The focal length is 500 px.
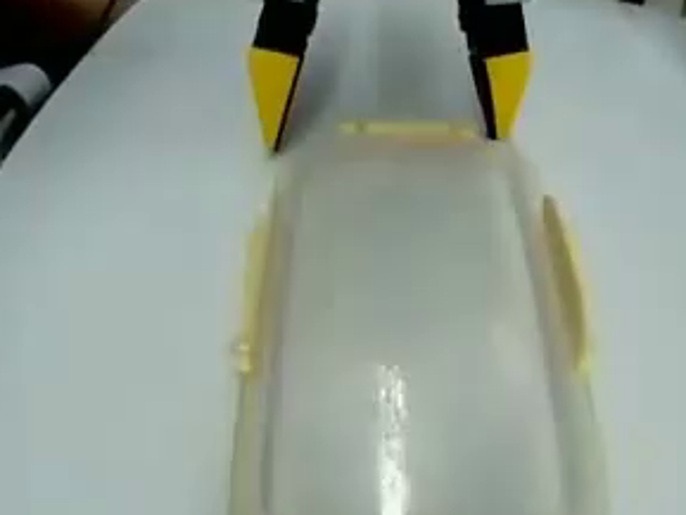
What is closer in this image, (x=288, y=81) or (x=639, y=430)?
(x=639, y=430)

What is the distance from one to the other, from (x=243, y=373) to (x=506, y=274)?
0.101m

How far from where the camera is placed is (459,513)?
5.00 inches

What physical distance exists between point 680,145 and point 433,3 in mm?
209

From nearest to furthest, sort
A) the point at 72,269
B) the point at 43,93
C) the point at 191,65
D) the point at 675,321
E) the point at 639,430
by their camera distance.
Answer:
the point at 639,430
the point at 675,321
the point at 72,269
the point at 191,65
the point at 43,93

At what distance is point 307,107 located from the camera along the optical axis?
10.08 inches

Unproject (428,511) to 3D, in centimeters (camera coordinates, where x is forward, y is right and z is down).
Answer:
(12.8, 2.4, 7.2)

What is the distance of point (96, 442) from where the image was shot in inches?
5.83

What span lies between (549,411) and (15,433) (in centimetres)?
19.1

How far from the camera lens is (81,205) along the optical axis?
0.224 m

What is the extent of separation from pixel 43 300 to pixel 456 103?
0.722 feet

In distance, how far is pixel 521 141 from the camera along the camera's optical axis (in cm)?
23.3

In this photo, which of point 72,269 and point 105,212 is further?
point 105,212

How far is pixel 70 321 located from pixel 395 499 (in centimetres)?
14.2

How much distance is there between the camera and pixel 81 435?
0.492 ft

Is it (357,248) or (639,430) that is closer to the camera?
(639,430)

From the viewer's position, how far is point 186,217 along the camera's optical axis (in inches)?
8.28

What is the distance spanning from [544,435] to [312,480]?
0.241ft

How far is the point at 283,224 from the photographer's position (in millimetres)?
202

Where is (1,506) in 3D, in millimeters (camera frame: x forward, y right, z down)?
(133, -126, 80)

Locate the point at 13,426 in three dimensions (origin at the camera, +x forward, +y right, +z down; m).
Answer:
(0.153, -0.127, 0.056)

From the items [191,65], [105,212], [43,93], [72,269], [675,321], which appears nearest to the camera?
[675,321]

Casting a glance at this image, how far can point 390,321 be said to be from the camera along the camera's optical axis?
17.0 centimetres
